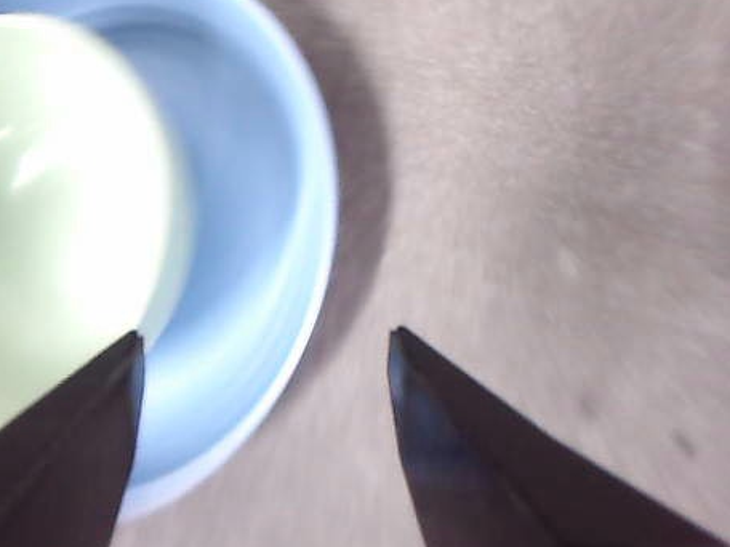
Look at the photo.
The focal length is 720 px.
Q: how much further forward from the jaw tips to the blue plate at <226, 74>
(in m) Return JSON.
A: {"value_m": 0.150}
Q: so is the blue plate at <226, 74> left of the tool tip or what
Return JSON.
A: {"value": true}
